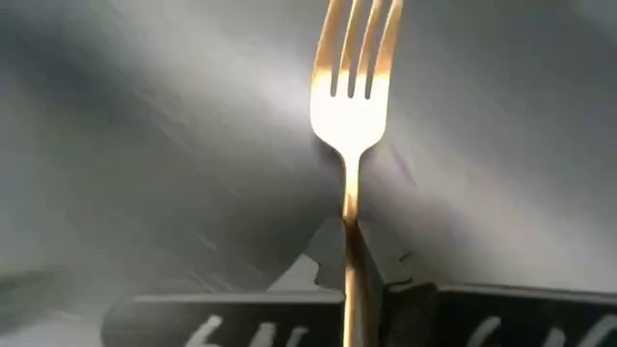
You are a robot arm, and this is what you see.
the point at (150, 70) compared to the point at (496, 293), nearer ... point at (496, 293)
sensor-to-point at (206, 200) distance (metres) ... 0.134
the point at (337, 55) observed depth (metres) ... 0.128
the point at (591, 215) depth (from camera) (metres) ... 0.124
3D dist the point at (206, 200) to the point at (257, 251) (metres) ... 0.031
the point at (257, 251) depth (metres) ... 0.132
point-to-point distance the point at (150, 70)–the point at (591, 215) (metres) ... 0.194
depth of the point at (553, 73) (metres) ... 0.126
